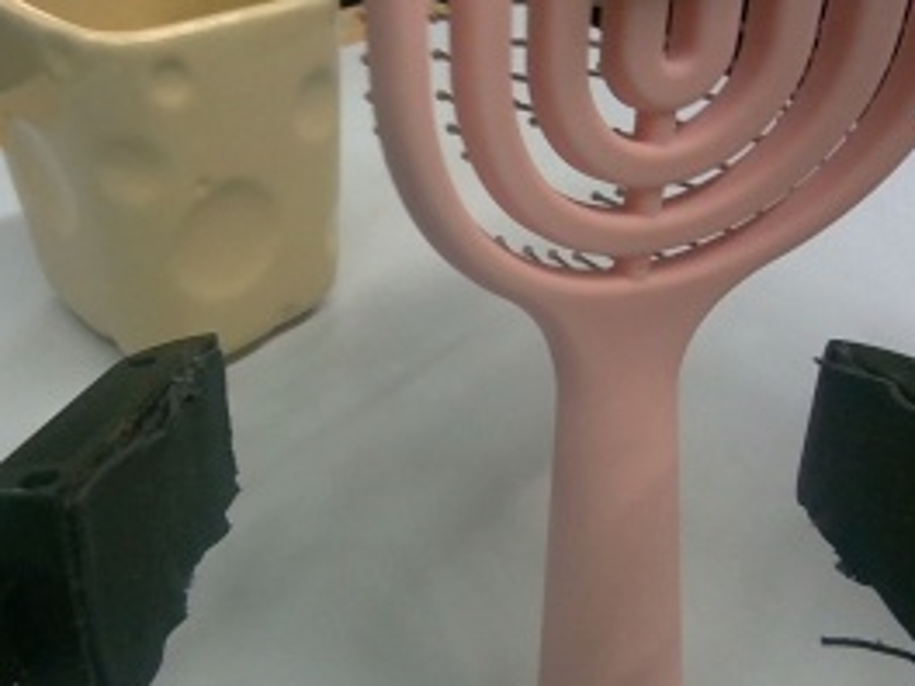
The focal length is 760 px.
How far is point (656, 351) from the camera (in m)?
0.110
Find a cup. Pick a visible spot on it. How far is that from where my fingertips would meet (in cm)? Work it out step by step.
Where the fingertips would meet: pixel (510, 408), depth: about 11.4 cm
Cup: pixel (154, 46), depth: about 17.3 cm
Ahead = object depth - fingertip depth = 17.3 - 11.4 = 5.9 cm
Right of the fingertips: about -7.7 cm
Down from the fingertips: about -8.0 cm
Straight-line distance = sqrt(ahead^2 + right^2 + down^2) = sqrt(5.9^2 + (-7.7)^2 + (-8.0)^2) = 12.6 cm
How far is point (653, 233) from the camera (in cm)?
10.0
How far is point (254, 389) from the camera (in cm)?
24.5
